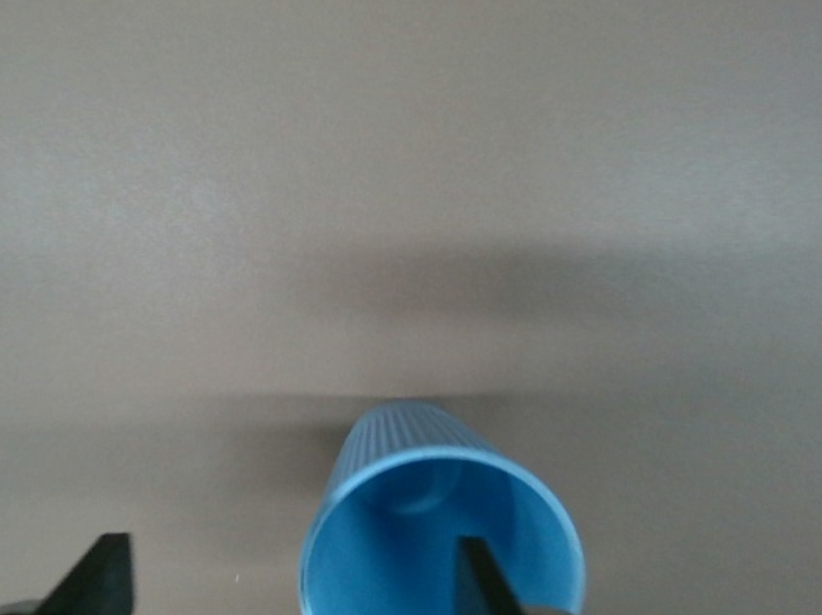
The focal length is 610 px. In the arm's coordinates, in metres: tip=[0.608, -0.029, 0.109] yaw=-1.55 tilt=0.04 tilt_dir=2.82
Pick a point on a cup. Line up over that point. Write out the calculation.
Cup: at (417, 482)
Going straight down, the gripper lands at: (294, 566)
Error right in the picture: about 0.048 m
Error up in the picture: about -0.014 m (measured in the arm's xy plane; from this camera angle, the point appears above the landing spot)
Picture right, in the arm's axes = (cos(yaw), sin(yaw)) = (cos(-1.55), sin(-1.55)) = (0.021, -1.000)
Picture up, in the arm's axes = (-sin(yaw), cos(yaw)) = (1.000, 0.021)
Move = error right * picture right + error up * picture up = 0.048 * (0.021, -1.000) + (-0.014) * (1.000, 0.021) = (-0.013, -0.048) m
Goal = tip + move = (0.608, -0.029) + (-0.013, -0.048) = (0.595, -0.077) m
Distance to move = sqrt((-0.013)^2 + (-0.048)^2) = 0.050 m
Lined up to begin with (within 0.02 m)? 0.050 >= 0.02, so no
